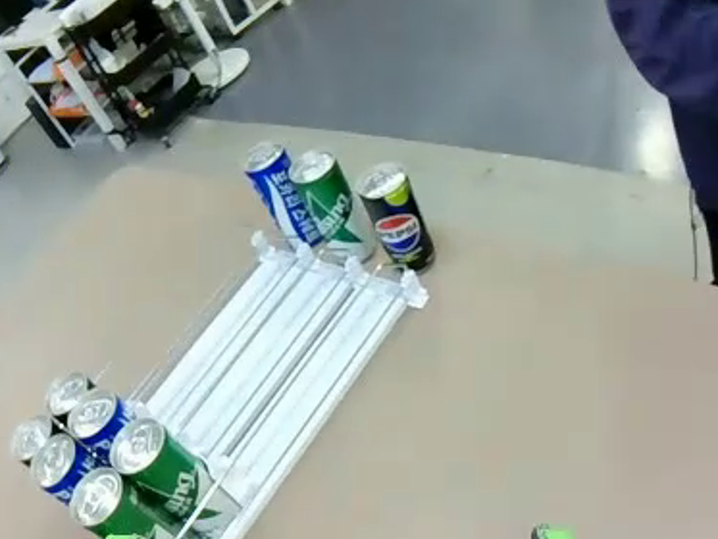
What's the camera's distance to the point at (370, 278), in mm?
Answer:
741 millimeters
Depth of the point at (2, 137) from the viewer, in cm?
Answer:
405.0 centimeters
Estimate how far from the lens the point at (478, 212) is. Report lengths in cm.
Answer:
206.8 centimeters
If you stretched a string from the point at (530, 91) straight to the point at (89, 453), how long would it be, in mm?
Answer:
2172 millimeters
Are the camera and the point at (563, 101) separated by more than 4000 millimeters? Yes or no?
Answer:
no
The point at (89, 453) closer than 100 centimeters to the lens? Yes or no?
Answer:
yes
